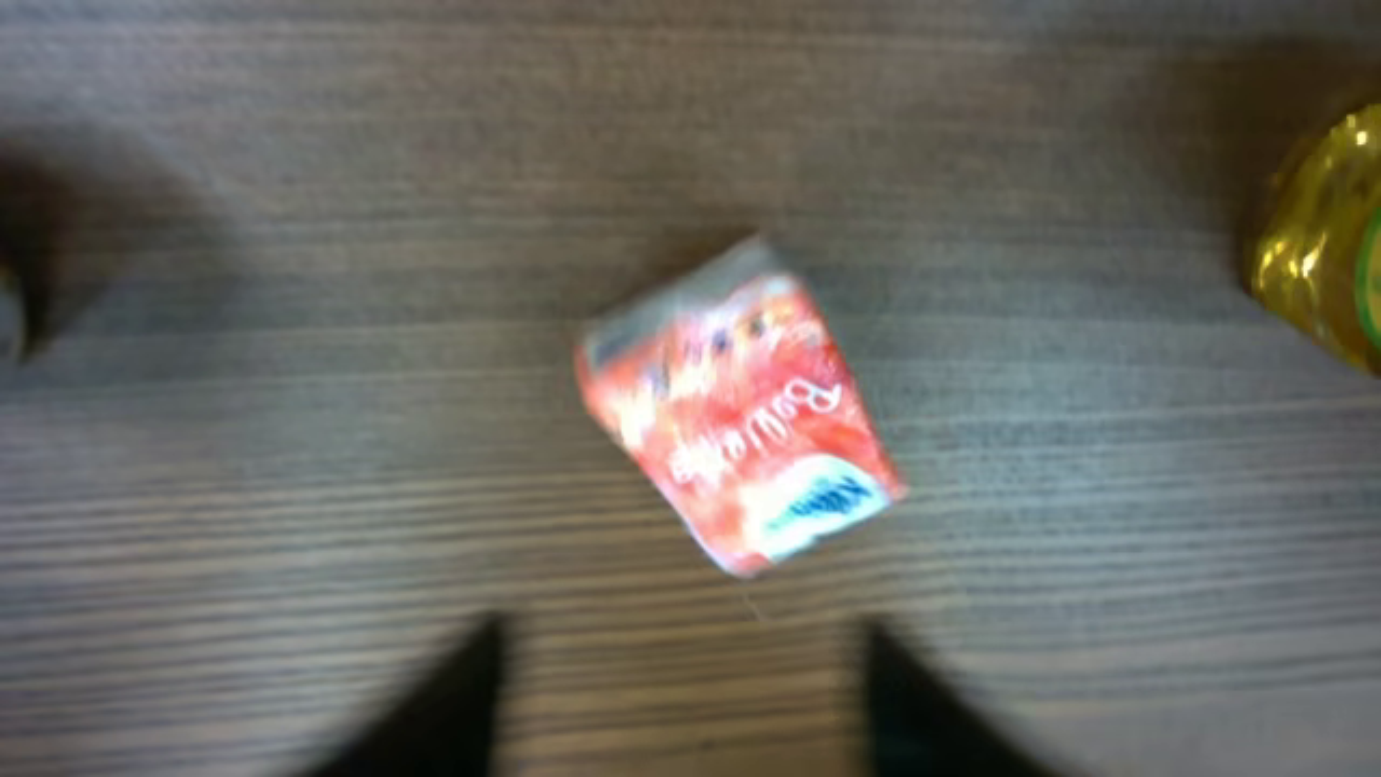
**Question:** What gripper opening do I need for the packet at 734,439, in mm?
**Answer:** 52 millimeters

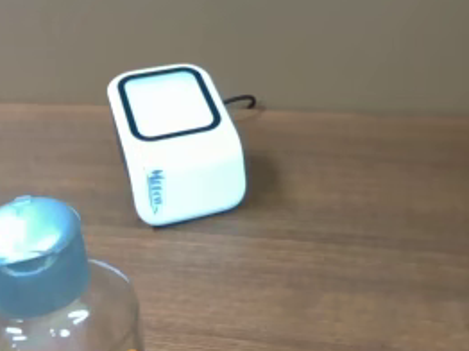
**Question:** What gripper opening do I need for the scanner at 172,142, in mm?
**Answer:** 89 millimeters

